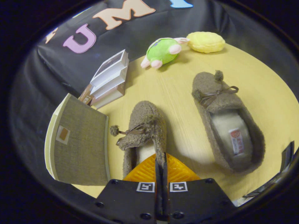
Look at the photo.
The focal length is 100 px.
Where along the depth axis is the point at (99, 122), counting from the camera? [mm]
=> ~303 mm
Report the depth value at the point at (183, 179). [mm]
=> ~74 mm
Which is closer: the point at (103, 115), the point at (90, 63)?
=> The point at (103, 115)
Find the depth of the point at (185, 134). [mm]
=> ~196 mm
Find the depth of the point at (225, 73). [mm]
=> ~220 mm
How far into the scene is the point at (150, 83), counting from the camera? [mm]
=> ~343 mm
